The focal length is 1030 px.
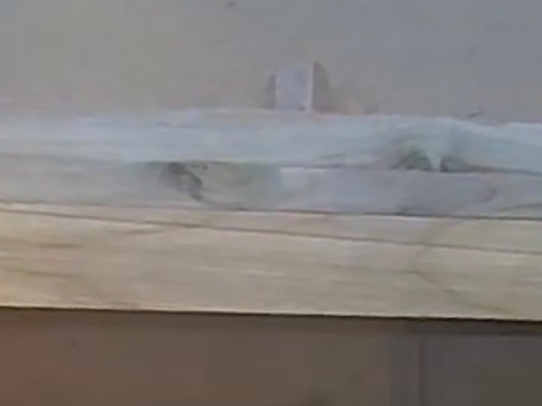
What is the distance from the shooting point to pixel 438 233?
1.577 feet

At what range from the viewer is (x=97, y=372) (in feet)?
1.673

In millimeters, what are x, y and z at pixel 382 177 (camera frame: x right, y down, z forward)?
(52, -12, 484)

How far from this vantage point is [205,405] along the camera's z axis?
509 millimetres

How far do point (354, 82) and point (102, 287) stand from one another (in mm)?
171

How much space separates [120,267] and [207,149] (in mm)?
67

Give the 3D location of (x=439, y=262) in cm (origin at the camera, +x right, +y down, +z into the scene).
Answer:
(7.8, 2.8, 47.4)

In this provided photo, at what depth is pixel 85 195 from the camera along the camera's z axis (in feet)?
1.545

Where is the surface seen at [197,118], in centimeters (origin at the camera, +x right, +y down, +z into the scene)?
(-3.4, -3.9, 48.2)

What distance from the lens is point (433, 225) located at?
1.581 feet

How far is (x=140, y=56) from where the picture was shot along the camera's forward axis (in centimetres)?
53.2

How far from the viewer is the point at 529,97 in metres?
0.551

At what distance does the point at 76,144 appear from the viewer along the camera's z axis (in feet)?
1.559

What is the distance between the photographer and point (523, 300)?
478 mm
